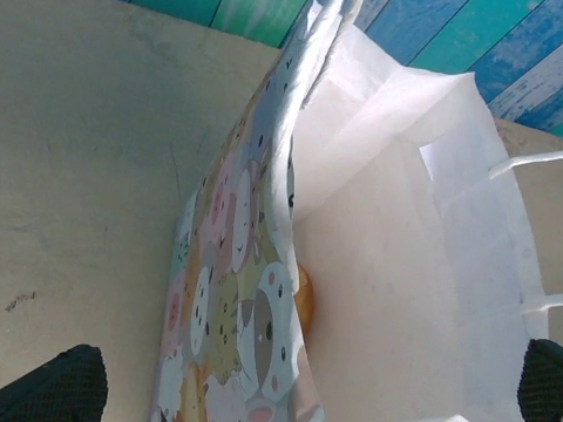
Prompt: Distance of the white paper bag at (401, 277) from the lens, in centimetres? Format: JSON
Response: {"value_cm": 30.5}

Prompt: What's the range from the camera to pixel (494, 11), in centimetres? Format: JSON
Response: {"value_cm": 58.0}

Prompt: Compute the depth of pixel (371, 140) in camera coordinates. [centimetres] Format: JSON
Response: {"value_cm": 30.9}

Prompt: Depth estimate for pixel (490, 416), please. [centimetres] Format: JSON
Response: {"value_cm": 21.2}

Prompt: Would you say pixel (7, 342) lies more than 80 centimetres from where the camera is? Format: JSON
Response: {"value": false}

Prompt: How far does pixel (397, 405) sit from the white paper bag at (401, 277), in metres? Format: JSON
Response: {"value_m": 0.080}

